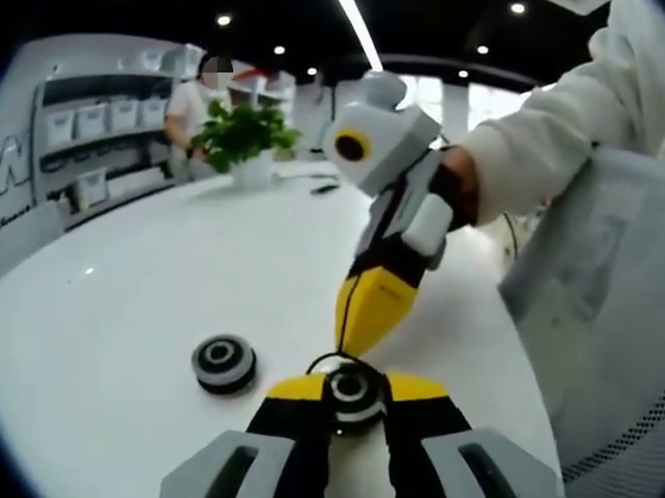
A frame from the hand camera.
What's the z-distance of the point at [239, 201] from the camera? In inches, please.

about 24.3 inches

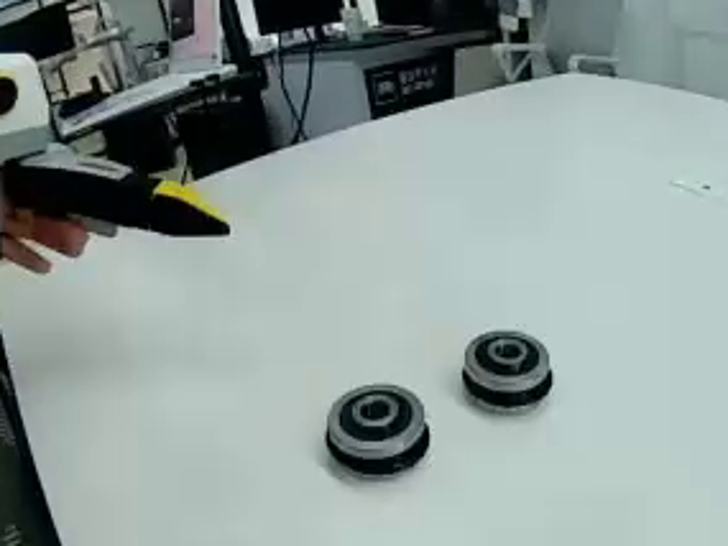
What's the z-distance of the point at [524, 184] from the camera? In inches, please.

about 19.3 inches

